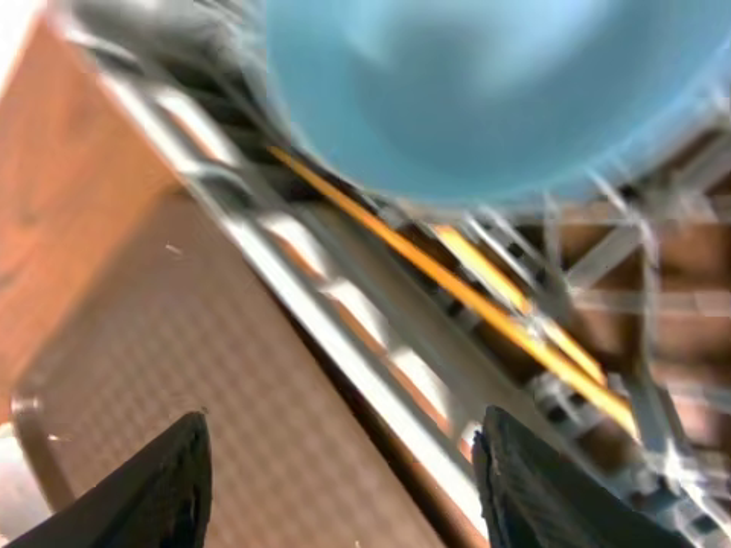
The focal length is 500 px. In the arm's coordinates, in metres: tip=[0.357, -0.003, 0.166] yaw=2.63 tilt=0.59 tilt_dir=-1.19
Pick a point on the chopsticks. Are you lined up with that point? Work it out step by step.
Chopsticks: pixel (492, 274)
Where the gripper would land: (490, 325)
Error right in the image ≈ 0.000 m
Error up in the image ≈ 0.024 m
Image right, in the arm's axes = (cos(yaw), sin(yaw)) = (cos(2.63), sin(2.63)) = (-0.872, 0.490)
Image up, in the arm's axes = (-sin(yaw), cos(yaw)) = (-0.490, -0.872)
Move = error right × image right + error up × image up = 0.000 × (-0.872, 0.490) + 0.024 × (-0.490, -0.872) = (-0.012, -0.021) m
New position = tip + move = (0.357, -0.003) + (-0.012, -0.021) = (0.345, -0.024) m
Distance to move = √((-0.012)² + (-0.021)²) = 0.024 m
Lined up (within 0.02 m)? 0.024 ≥ 0.02, so no
